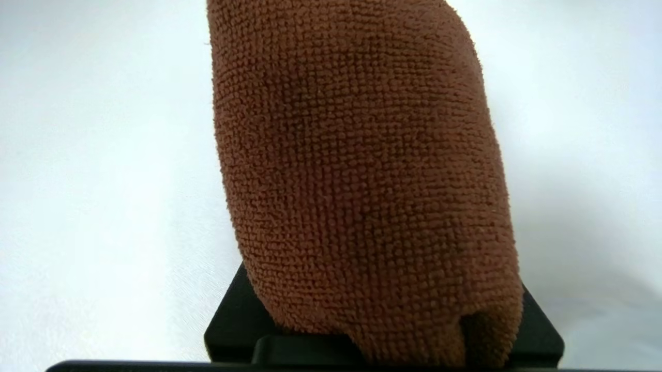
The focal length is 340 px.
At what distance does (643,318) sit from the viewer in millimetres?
174

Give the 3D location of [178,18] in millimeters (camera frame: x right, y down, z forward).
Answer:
(-84, -92, 180)

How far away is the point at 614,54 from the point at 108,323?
31.5 cm

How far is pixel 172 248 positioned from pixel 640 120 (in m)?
0.270

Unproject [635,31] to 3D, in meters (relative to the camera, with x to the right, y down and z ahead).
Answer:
(0.193, -0.100, 0.213)

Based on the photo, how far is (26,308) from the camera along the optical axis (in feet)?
0.464

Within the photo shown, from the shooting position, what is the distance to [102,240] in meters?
0.151

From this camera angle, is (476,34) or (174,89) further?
(476,34)

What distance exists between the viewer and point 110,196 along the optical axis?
0.155 meters

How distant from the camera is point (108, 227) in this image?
0.152 metres

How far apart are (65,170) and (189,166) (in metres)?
0.056

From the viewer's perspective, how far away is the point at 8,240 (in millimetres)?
146

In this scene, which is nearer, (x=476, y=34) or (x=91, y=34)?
(x=91, y=34)

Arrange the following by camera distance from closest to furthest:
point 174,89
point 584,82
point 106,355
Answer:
point 106,355 → point 174,89 → point 584,82

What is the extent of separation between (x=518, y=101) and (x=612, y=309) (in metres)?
0.121

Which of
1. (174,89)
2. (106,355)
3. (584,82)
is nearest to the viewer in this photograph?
(106,355)

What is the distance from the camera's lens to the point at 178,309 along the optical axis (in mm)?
148

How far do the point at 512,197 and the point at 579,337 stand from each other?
0.249 ft

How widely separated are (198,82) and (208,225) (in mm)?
75

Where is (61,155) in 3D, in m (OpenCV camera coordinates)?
(-0.129, -0.015, 0.157)

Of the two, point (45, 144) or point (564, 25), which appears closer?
point (45, 144)

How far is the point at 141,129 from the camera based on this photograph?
164mm

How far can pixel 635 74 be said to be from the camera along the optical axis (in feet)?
0.676
